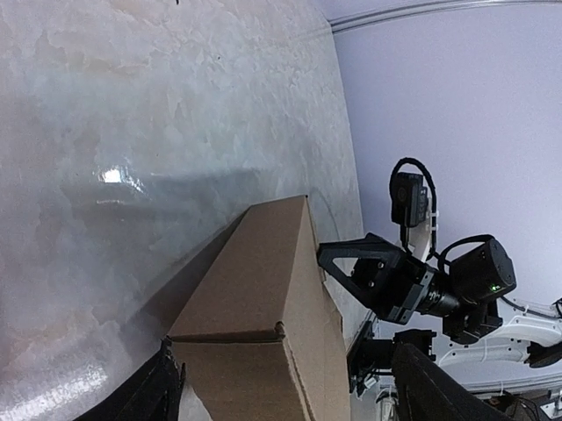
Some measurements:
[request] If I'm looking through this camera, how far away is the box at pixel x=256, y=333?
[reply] 11.4 centimeters
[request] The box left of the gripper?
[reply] yes
